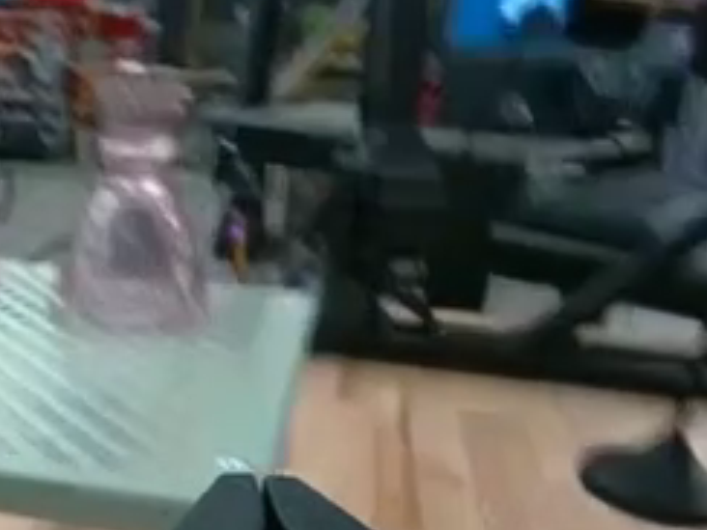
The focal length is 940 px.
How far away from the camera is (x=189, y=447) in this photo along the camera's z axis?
0.247m

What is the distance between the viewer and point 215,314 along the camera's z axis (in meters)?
0.364

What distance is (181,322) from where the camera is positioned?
13.76 inches

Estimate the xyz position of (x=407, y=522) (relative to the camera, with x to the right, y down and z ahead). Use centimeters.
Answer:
(2.7, 13.4, 49.1)

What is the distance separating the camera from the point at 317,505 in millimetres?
95

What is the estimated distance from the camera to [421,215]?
0.753 metres

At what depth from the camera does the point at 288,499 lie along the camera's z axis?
0.095 metres

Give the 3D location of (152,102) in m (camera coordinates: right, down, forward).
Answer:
(-0.080, -0.064, 0.368)

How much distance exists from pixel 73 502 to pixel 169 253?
0.158 metres

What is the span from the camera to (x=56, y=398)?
0.878ft

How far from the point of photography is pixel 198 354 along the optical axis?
31.7 cm

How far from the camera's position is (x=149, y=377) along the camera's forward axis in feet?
0.955

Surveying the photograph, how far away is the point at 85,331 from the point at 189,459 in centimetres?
10.7

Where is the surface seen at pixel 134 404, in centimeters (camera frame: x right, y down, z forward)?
(-6.5, 4.1, 27.2)
